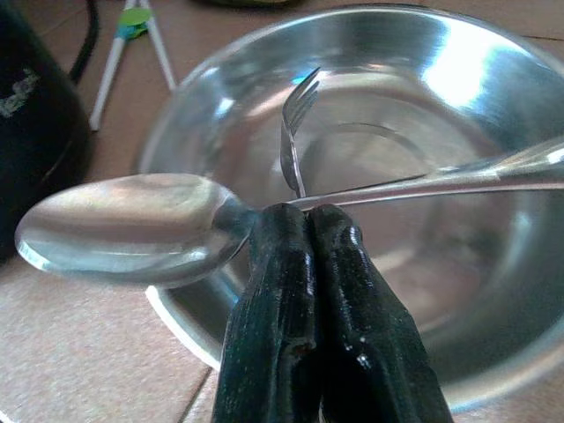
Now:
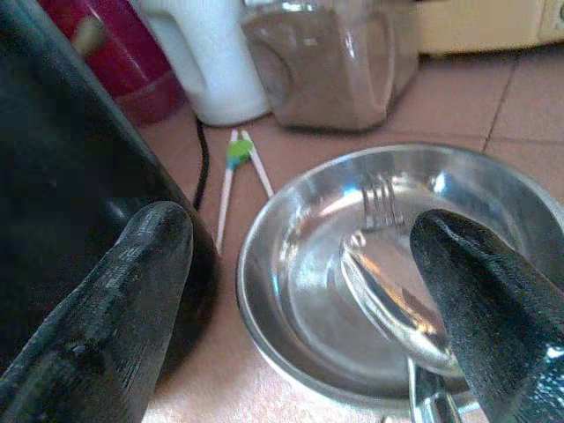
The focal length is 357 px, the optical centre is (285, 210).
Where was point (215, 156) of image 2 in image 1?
[105, 27]
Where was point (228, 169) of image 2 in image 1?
[118, 39]
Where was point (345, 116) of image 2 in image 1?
out of view
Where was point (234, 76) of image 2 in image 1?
out of view
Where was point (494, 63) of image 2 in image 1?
out of view
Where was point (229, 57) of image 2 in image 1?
out of view
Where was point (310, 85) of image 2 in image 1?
out of view
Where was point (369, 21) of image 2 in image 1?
out of view
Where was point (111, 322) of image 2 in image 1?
on the gripper
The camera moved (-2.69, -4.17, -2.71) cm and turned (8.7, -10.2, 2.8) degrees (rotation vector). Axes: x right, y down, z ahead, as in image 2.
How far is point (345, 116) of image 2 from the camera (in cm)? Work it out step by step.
In image 1: out of view, so can't triangulate
Estimated depth ≈ 28.9 cm
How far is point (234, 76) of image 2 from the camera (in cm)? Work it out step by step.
In image 1: out of view, so can't triangulate
Estimated depth ≈ 33.7 cm
